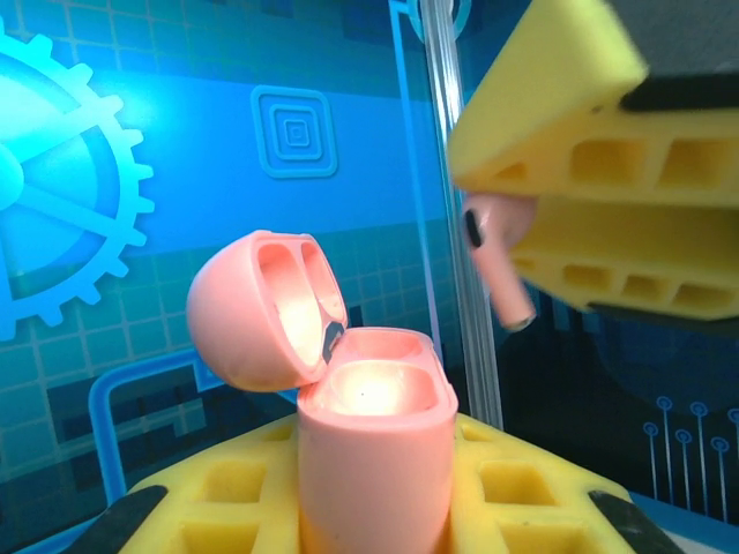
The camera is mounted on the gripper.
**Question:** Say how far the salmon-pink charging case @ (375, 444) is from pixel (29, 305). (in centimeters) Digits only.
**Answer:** 47.1

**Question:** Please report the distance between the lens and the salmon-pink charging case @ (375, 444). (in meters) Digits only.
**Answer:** 0.052

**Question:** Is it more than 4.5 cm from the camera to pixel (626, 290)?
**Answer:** yes

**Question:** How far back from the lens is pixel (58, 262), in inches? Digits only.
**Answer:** 16.5

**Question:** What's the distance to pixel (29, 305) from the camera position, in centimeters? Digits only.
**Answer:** 40.5

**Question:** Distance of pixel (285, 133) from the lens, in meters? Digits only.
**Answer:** 0.571

